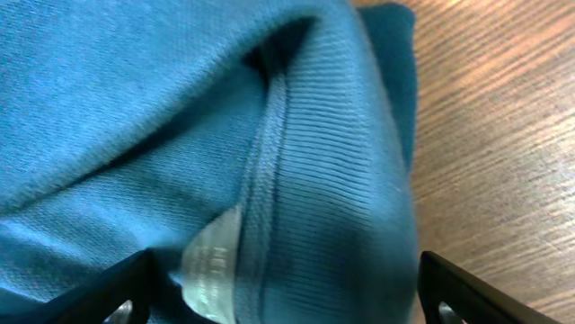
| gap fingertips the blue fabric located at [190, 107] | 62 millimetres |
